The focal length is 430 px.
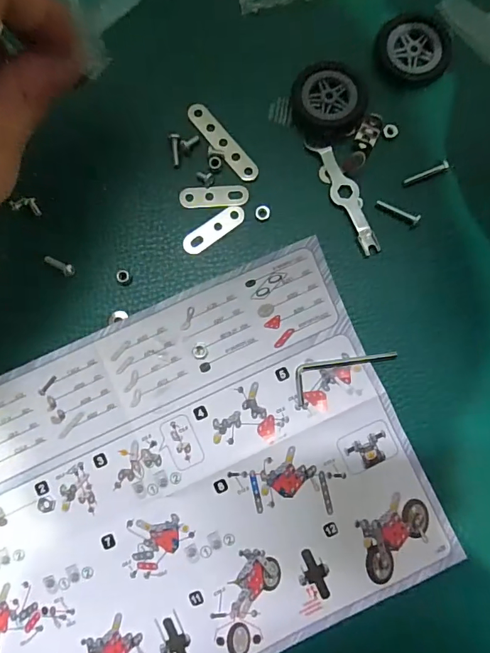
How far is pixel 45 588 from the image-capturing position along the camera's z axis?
0.658 ft

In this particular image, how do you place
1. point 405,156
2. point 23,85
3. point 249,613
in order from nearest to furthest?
point 23,85, point 249,613, point 405,156

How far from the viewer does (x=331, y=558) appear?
0.202m

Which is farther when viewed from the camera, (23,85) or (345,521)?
(345,521)

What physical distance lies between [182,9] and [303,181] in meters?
0.107

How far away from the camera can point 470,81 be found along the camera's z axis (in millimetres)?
222

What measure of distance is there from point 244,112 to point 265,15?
0.053 m

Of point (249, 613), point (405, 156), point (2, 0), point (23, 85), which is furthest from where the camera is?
point (405, 156)

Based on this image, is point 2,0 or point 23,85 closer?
point 2,0

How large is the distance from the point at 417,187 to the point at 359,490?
151 mm

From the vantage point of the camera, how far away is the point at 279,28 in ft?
0.734

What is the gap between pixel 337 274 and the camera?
21.7cm

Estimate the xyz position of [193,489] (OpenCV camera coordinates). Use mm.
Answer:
(-24, 76, 203)

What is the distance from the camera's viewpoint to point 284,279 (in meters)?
0.205

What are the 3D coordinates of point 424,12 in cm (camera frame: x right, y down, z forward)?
(9.2, -16.1, 22.3)

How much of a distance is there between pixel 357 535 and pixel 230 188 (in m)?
0.178

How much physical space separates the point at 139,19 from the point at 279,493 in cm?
24.2

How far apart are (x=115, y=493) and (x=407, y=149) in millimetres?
222

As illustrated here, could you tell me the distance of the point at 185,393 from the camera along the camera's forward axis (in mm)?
209

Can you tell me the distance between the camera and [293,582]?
0.660 ft

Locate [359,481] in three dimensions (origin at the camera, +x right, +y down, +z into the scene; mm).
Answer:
(54, 73, 205)

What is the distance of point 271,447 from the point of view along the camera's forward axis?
0.676 feet
